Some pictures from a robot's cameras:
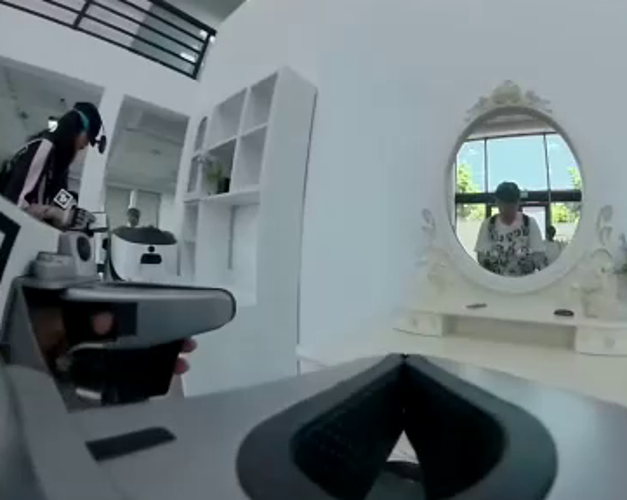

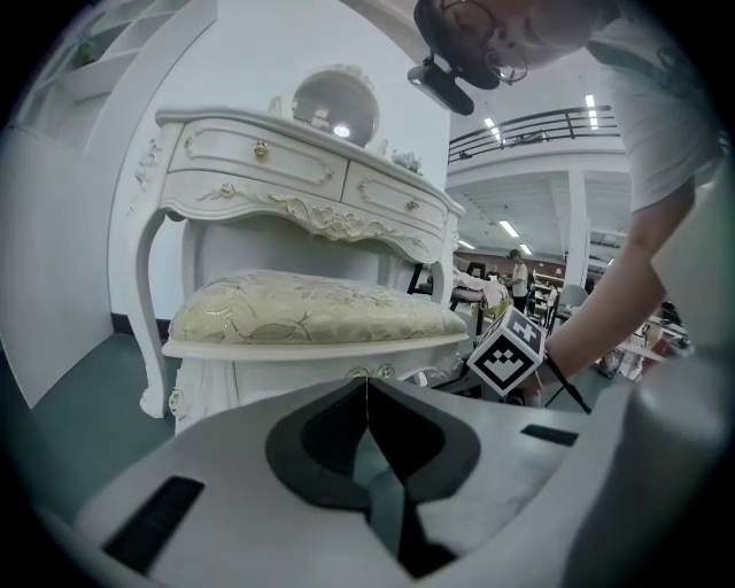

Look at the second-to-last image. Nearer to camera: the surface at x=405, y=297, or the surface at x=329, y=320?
Of the surface at x=405, y=297 and the surface at x=329, y=320, nearest the camera position is the surface at x=405, y=297.
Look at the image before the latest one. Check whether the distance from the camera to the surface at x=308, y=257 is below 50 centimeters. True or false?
false
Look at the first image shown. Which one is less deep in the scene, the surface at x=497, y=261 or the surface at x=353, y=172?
Of the surface at x=497, y=261 and the surface at x=353, y=172, the one in front from the camera's view is the surface at x=497, y=261.
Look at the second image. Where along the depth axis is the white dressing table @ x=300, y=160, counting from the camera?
From where the picture was taken, the white dressing table @ x=300, y=160 is about 31.9 centimeters away.
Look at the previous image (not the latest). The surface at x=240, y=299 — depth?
The estimated depth of the surface at x=240, y=299 from the camera is 124.3 centimeters.
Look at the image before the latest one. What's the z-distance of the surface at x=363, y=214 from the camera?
The camera sees the surface at x=363, y=214 at a depth of 106.4 centimeters.
